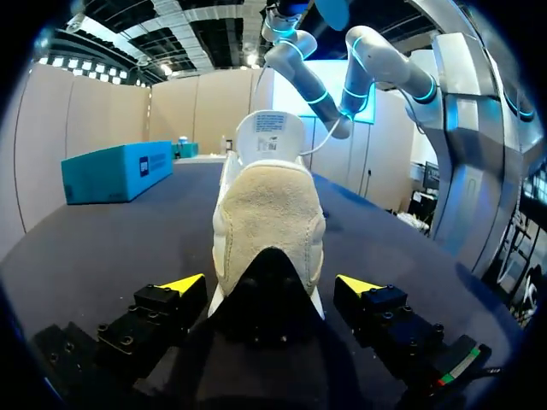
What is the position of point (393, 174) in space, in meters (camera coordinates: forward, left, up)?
(2.283, -1.863, 0.529)

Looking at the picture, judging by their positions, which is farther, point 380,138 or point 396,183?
point 396,183

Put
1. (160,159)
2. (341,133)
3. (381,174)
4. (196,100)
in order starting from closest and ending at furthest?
(160,159)
(341,133)
(196,100)
(381,174)

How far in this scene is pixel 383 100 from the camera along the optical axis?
1870 millimetres

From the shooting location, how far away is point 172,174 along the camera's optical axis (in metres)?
0.630

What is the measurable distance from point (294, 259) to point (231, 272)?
3.4cm

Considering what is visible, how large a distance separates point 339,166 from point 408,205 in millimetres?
1419

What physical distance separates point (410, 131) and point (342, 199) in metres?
2.772

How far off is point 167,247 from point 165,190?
0.303m

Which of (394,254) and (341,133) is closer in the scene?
(394,254)

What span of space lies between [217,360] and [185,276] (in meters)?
0.100

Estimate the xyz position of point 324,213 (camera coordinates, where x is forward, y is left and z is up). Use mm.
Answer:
(359, -107, -8)

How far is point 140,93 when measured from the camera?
171.8 centimetres

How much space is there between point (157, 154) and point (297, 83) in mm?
505

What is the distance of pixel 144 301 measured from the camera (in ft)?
0.186

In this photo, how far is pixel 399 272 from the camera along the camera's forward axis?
182 millimetres

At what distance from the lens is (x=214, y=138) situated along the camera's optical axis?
2.145 meters

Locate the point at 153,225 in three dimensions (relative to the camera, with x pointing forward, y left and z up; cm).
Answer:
(25.8, 20.0, -2.7)

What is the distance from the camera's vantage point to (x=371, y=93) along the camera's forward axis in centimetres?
119.0

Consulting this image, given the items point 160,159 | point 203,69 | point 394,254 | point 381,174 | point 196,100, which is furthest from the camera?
point 203,69

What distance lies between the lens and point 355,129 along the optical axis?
2067 mm

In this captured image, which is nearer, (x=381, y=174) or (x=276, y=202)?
(x=276, y=202)

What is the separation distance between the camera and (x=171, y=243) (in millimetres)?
219
